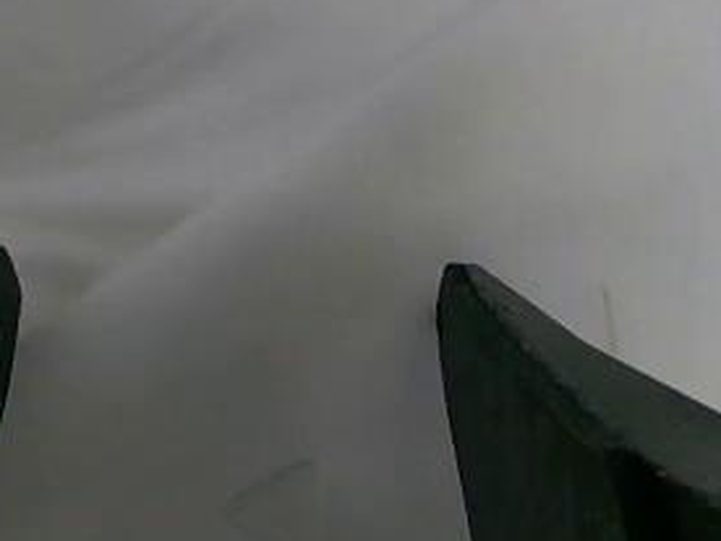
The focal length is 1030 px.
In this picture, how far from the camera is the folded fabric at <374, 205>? The photo places the folded fabric at <374, 205> at a depth of 0.175 metres.
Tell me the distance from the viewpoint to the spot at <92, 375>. The spot at <92, 375> is at a depth of 0.163 metres.
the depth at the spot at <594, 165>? As far as I can tell, the spot at <594, 165> is 0.194 metres from the camera.
